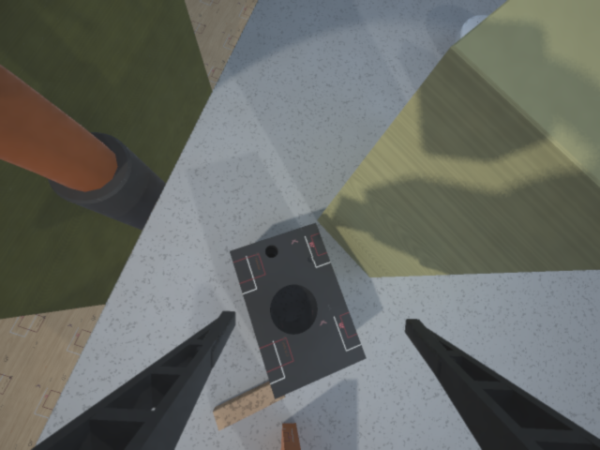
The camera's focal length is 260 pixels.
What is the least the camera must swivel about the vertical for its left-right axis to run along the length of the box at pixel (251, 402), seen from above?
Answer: 22 deg
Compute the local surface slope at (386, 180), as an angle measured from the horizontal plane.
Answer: 90 deg
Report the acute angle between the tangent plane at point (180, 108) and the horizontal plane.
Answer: 90 deg
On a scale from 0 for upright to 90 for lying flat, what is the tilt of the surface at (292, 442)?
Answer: 0 deg
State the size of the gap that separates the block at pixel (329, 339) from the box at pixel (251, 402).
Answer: 8 mm
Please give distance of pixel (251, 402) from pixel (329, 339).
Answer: 121 mm
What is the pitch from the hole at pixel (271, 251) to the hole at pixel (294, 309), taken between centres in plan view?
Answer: 57 mm
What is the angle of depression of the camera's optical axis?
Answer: 76 deg
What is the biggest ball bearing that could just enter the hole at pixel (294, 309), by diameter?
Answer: 44 mm
